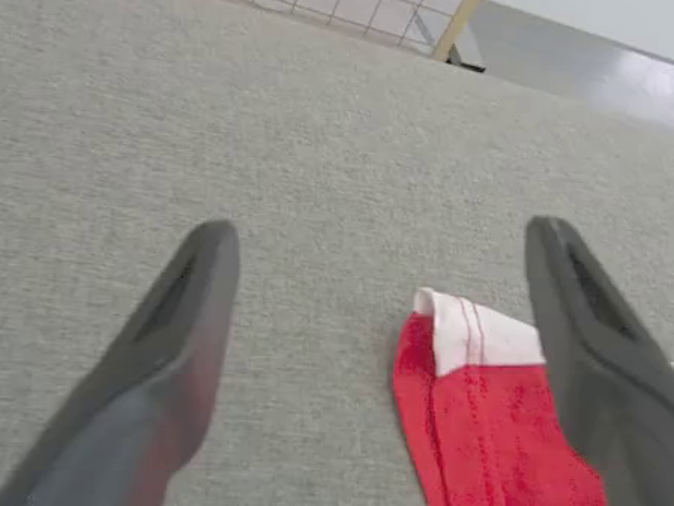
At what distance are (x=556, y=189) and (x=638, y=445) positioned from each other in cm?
27.8

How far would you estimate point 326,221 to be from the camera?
269 mm

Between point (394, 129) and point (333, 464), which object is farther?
point (394, 129)

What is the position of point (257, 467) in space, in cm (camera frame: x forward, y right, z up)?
(20.3, -2.1, -5.7)

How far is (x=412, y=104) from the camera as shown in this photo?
34.6cm

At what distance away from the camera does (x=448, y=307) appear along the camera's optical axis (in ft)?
0.778

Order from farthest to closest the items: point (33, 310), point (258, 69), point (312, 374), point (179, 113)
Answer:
point (258, 69) > point (179, 113) > point (312, 374) > point (33, 310)

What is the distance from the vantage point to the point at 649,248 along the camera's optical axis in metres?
0.337

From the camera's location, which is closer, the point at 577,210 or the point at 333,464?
the point at 333,464

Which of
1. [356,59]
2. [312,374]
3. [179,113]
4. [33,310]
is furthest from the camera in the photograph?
[356,59]

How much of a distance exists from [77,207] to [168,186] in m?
0.032

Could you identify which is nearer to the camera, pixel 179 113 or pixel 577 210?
pixel 179 113

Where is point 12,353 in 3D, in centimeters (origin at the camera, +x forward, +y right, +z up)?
(19.7, -8.5, -2.6)

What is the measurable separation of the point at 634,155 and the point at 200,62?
24.4 centimetres

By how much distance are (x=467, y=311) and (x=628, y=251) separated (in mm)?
127

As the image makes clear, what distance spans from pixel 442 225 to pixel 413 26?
675 mm

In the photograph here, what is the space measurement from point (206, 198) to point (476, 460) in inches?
4.79

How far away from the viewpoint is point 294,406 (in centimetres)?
21.8

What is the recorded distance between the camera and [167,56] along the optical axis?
11.89 inches

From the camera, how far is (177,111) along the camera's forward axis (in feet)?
0.914

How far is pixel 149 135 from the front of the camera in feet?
0.866

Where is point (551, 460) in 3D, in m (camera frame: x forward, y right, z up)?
(0.225, 0.064, -0.062)

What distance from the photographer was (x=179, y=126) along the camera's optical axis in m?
0.273
